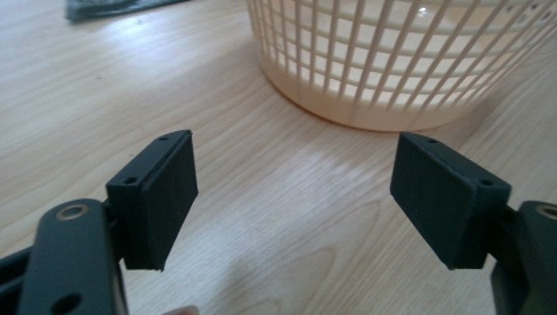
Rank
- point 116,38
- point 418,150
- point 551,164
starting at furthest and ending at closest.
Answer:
1. point 116,38
2. point 551,164
3. point 418,150

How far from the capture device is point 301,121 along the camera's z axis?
19.7cm

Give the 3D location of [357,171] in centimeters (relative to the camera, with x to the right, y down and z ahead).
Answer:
(4.9, 0.8, 17.4)

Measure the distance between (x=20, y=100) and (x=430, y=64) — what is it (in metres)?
0.27

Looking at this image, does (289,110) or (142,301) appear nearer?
(142,301)

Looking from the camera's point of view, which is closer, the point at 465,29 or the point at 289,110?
the point at 465,29

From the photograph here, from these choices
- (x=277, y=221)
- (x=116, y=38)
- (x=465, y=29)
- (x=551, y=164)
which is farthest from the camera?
(x=116, y=38)

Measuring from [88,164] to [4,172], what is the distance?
0.159ft

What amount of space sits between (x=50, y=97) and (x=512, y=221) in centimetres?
27.0

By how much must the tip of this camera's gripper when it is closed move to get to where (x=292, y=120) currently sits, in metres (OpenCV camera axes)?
(0.005, -0.021, 0.090)

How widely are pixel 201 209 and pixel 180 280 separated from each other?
0.124 feet

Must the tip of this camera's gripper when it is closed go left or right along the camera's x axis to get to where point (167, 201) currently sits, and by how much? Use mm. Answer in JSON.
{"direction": "left", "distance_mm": 37}

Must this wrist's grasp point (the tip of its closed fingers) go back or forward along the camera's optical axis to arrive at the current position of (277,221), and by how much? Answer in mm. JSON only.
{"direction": "forward", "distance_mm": 48}

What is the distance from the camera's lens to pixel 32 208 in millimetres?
158

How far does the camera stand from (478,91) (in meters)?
0.16

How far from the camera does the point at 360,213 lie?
0.16 meters

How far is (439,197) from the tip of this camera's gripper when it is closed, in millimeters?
52

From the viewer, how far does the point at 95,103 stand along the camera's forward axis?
205 millimetres

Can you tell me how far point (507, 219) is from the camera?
71mm

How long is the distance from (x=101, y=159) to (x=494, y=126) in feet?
0.86

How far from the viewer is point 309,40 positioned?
5.90 inches

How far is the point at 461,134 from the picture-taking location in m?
0.19

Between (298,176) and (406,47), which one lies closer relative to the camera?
(406,47)

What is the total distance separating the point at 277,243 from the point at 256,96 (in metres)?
0.11

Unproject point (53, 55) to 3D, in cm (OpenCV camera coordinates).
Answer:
(-18.7, -8.5, 23.5)

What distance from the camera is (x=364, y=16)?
12.3 centimetres

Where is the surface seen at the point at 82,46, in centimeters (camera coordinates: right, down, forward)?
(-16.9, -9.5, 24.3)
